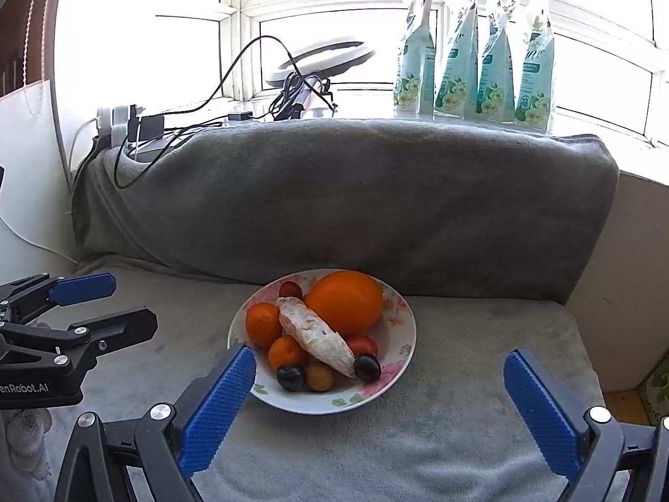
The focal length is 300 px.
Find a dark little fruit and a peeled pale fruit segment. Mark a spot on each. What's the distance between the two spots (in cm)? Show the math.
Dark little fruit: pixel (366, 364), depth: about 23.2 cm
Peeled pale fruit segment: pixel (300, 321), depth: about 24.5 cm
Offset in the image plane: about 6.3 cm
Depth offset = 24.5 - 23.2 = 1.3 cm
Straight-line distance = sqrt(offset in the image plane^2 + depth offset^2) = sqrt(6.3^2 + 1.3^2) = 6.4 cm
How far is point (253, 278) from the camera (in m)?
0.363
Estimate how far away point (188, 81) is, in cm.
68.6
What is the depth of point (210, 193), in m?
0.286
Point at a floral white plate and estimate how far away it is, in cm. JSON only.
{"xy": [393, 332], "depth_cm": 28.2}
